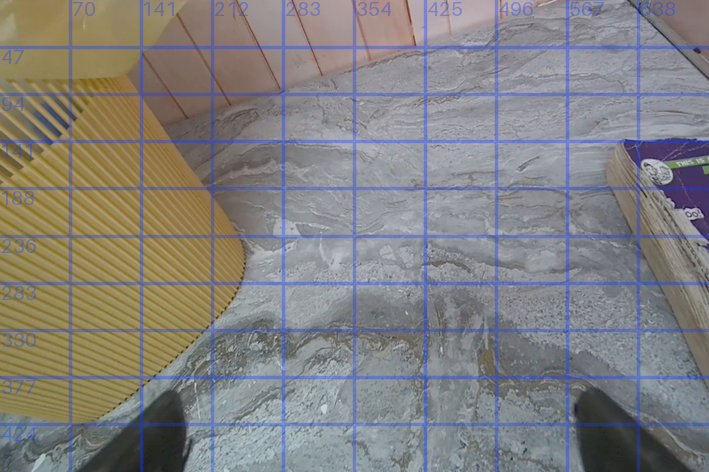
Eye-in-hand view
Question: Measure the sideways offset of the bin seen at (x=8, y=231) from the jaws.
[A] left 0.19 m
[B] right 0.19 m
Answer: A

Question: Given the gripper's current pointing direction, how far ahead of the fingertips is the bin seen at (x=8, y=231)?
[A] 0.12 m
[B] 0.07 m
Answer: A

